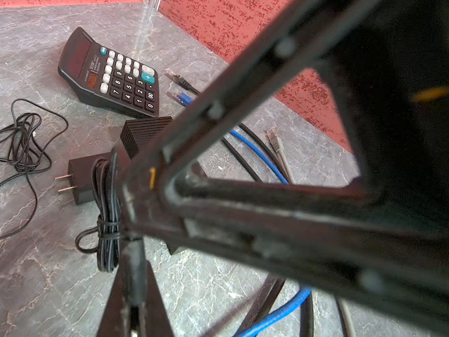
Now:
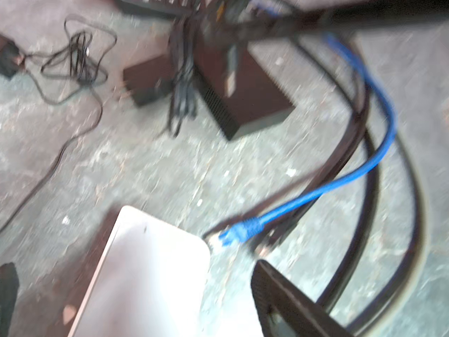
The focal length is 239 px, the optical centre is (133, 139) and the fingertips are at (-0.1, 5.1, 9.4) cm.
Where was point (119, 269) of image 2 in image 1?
out of view
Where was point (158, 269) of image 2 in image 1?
out of view
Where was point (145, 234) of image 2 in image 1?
out of view
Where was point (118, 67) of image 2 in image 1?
[64, 154]
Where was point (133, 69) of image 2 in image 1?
[79, 162]
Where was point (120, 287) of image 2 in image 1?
out of view
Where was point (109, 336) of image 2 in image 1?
out of view
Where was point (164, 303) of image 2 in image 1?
out of view
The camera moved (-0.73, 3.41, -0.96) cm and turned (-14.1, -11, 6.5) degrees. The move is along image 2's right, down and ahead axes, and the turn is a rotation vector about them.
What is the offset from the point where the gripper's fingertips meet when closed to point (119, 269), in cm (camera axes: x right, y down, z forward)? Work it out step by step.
In image 1: out of view, so can't triangulate
Estimated depth ≈ 16.2 cm
Right of the camera ≈ -1.0 cm
Down from the camera ≈ 8.3 cm
Offset = (right, down, depth) - fingertips = (-1.0, 8.3, 16.2) - (-0.1, 5.1, 9.4) = (-0.9, 3.2, 6.8) cm
Between the fingers? no
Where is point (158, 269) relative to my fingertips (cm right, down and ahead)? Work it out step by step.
In image 1: out of view, so can't triangulate
Estimated depth ≈ 16.4 cm
Right of the camera ≈ 1.7 cm
Down from the camera ≈ 8.4 cm
Offset = (right, down, depth) - fingertips = (1.7, 8.4, 16.4) - (-0.1, 5.1, 9.4) = (1.8, 3.3, 7.0) cm
Between the fingers? no
